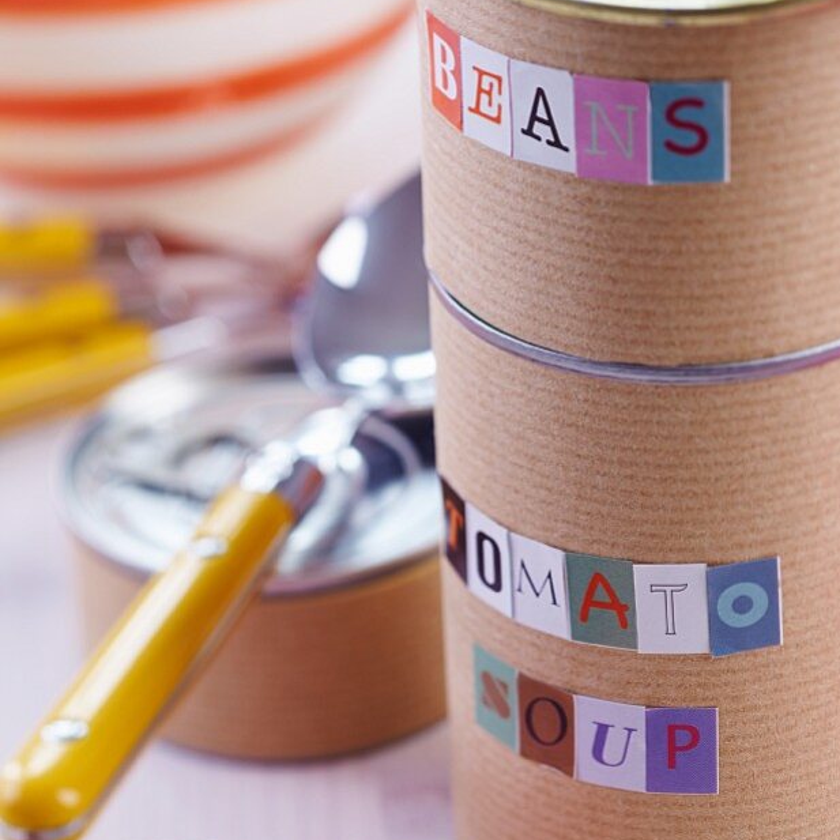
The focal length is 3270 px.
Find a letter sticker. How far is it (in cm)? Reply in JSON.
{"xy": [488, 560], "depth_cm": 50.1}
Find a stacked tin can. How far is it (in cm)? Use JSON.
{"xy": [681, 417], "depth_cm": 46.7}
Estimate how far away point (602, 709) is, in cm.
49.5
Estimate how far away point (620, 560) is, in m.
0.482
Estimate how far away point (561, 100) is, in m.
0.451
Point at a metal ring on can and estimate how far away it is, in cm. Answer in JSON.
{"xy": [696, 369], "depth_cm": 46.4}
